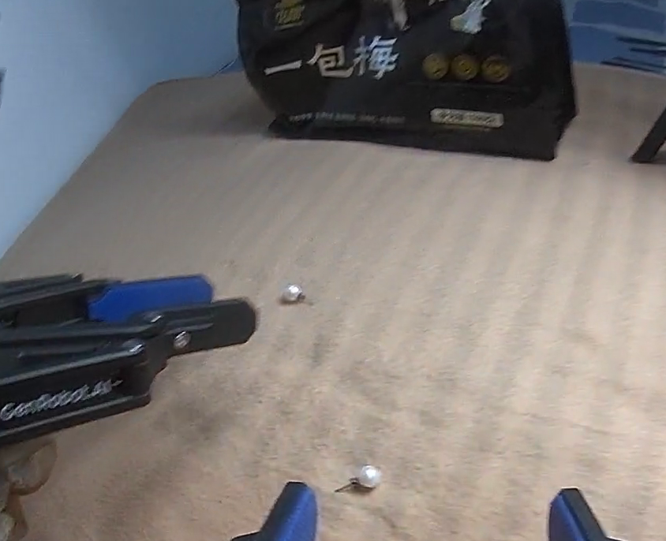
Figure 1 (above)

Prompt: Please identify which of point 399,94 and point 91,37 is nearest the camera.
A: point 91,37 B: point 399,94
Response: B

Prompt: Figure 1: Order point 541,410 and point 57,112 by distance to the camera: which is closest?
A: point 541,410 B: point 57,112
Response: A

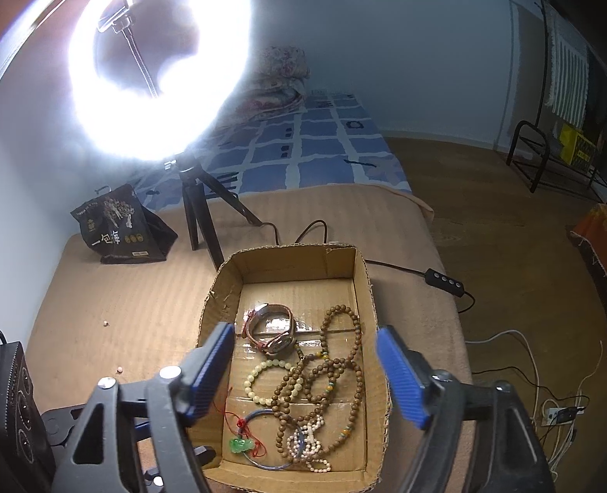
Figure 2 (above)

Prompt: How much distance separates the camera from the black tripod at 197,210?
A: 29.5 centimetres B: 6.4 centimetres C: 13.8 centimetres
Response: A

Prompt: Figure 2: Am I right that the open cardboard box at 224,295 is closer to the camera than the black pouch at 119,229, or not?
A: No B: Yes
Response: B

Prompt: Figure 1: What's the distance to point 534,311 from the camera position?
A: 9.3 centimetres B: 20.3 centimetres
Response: B

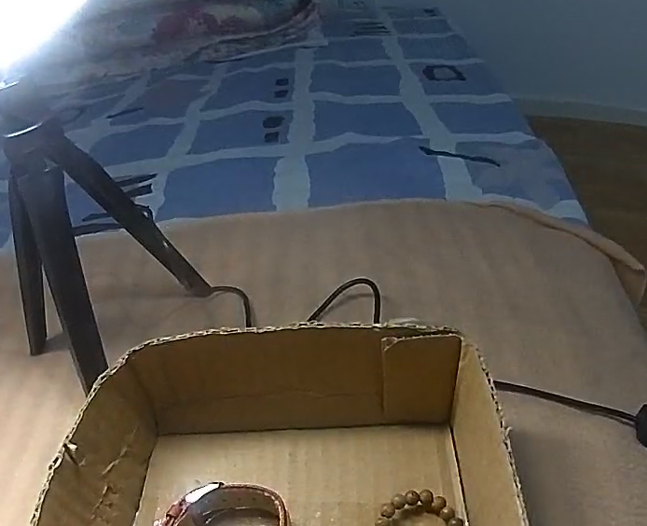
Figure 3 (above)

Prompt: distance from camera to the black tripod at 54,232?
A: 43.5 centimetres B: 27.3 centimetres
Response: B

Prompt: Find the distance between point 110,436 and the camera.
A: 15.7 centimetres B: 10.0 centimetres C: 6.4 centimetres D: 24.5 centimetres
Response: D

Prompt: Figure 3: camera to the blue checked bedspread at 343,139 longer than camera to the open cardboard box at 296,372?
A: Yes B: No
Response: A

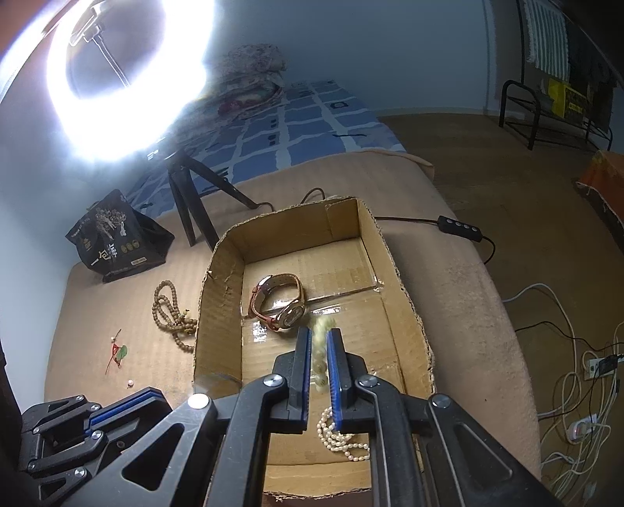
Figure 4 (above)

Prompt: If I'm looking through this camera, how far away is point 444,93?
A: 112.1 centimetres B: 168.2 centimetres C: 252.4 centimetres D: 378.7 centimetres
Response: A

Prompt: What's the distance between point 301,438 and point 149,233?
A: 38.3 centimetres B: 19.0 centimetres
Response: A

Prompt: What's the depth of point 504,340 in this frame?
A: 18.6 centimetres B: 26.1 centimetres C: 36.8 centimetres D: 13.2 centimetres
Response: A

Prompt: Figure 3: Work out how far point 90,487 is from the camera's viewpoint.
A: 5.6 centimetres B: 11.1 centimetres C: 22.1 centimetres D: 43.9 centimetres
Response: C

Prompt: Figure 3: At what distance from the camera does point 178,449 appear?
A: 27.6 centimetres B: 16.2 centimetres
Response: A

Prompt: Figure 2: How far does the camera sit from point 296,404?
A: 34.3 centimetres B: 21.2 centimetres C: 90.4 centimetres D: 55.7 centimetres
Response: B

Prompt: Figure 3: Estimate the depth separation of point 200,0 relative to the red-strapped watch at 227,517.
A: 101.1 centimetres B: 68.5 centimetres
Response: B

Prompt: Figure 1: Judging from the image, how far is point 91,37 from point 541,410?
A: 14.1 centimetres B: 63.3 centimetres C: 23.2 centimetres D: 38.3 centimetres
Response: B

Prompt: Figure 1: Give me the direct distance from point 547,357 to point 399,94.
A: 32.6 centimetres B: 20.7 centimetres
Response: B

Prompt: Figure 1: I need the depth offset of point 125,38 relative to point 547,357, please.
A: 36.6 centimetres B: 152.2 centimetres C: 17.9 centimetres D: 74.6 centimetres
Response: A

